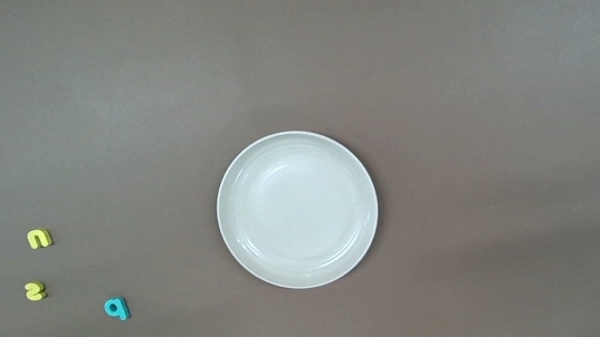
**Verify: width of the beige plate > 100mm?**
yes

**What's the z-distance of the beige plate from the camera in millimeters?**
554mm

